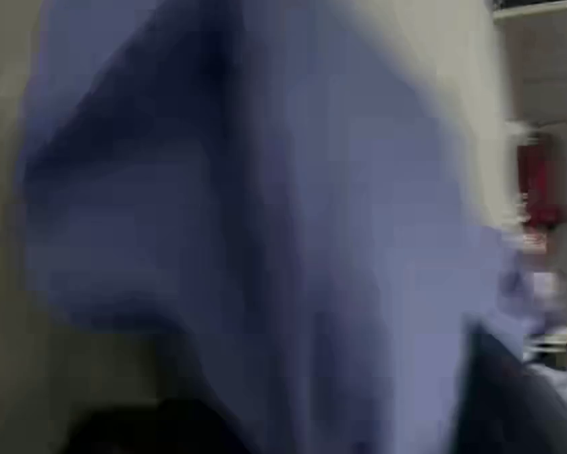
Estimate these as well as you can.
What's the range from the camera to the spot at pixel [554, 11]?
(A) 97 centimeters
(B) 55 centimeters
A

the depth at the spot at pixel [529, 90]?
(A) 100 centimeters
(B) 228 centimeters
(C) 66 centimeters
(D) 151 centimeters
A

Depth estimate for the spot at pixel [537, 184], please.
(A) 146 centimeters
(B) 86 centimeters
B

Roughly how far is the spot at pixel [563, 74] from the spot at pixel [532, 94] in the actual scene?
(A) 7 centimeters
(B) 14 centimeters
B

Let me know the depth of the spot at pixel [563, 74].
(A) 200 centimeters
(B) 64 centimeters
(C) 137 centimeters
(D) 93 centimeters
D

